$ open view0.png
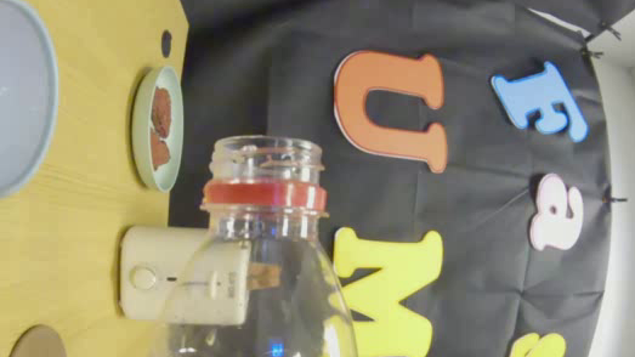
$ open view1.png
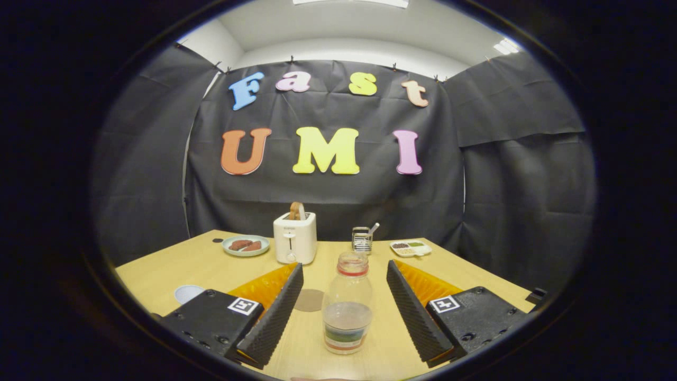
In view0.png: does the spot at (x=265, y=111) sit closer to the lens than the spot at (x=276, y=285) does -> no
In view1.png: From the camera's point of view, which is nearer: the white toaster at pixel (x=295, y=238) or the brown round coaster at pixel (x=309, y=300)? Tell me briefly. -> I'd say the brown round coaster.
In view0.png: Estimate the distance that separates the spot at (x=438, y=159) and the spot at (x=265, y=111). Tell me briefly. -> They're about 43.8 cm apart.
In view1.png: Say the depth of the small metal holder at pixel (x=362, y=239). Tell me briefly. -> Approximately 62.2 cm.
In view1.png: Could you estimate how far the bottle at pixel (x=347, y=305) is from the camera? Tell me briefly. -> 14.4 cm or so.
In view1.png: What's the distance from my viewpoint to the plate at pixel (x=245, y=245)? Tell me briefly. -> The depth is 57.3 cm.
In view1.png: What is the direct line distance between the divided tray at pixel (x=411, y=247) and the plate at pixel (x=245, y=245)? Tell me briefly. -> I get 64.9 cm.
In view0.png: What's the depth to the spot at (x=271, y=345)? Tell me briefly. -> 8.2 cm.
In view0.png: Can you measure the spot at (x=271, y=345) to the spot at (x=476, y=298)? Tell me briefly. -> Around 101.9 cm, point to point.
